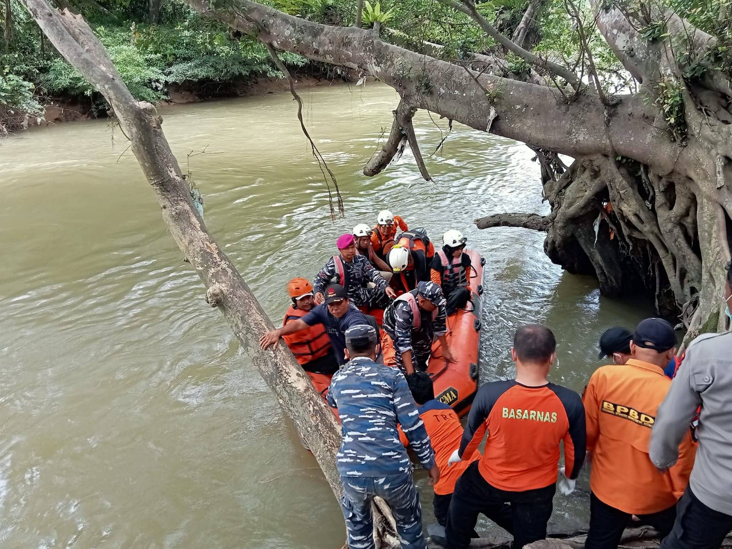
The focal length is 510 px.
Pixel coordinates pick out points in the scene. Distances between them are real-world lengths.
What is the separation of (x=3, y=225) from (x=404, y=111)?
9555 millimetres

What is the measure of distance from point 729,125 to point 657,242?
164cm

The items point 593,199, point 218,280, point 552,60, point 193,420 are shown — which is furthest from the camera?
point 552,60

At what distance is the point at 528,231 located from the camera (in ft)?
33.1

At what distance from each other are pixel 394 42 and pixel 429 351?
381 cm

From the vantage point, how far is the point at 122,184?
1361cm

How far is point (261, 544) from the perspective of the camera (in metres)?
3.95

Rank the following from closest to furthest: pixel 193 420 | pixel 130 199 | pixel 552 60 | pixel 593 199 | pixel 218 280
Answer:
pixel 218 280 → pixel 193 420 → pixel 593 199 → pixel 552 60 → pixel 130 199

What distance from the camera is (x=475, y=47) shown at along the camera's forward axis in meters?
8.31

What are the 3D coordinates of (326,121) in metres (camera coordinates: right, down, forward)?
(-1.66, -6.42, 21.42)

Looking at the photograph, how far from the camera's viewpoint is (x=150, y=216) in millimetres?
11391

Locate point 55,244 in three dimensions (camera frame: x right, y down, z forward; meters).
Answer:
(-6.02, -0.57, 9.90)

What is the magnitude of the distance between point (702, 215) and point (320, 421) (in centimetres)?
381

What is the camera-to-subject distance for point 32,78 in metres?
21.3

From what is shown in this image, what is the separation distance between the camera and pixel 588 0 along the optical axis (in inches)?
275

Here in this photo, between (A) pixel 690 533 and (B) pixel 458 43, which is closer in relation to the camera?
(A) pixel 690 533

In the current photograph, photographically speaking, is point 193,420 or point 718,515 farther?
point 193,420

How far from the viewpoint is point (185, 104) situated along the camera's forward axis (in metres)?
27.0

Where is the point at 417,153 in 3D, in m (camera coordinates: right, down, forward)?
(0.59, -1.39, 5.90)

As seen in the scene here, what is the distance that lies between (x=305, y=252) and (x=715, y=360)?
26.2ft

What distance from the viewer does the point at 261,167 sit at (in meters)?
15.0

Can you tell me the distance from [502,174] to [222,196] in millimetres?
7303
